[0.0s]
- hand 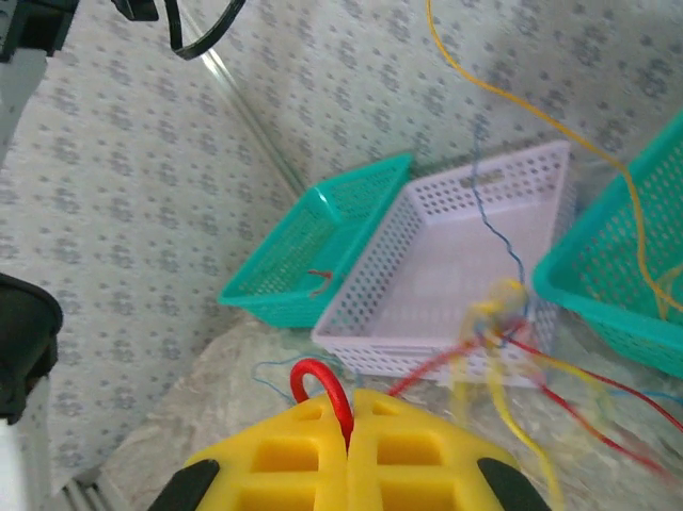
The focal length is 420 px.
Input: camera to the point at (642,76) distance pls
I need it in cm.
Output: 50.9
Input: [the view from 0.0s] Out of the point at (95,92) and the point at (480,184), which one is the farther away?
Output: point at (95,92)
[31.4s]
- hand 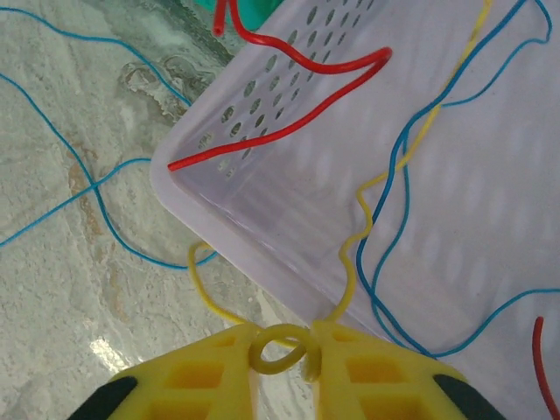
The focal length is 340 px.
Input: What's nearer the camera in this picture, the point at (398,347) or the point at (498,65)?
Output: point at (398,347)
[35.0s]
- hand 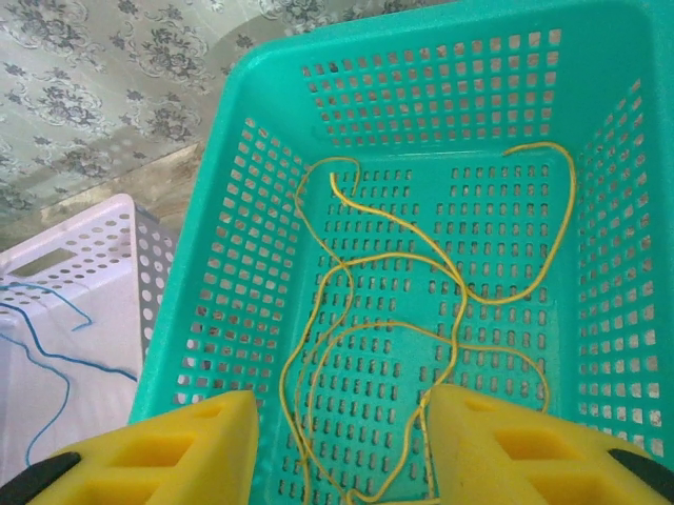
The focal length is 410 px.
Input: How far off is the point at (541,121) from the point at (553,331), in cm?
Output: 14.1
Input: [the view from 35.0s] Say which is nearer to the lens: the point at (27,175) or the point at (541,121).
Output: point at (541,121)
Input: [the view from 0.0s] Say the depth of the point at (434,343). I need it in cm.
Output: 38.3
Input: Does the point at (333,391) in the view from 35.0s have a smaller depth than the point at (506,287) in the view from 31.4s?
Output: Nope
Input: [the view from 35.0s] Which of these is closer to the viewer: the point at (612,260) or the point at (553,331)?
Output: point at (612,260)
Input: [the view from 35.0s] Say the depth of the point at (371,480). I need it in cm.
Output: 26.8
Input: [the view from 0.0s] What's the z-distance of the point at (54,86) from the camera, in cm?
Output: 70.3
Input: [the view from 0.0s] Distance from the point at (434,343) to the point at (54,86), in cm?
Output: 75.7
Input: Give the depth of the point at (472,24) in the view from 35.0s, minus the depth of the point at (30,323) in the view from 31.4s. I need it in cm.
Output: 3.7
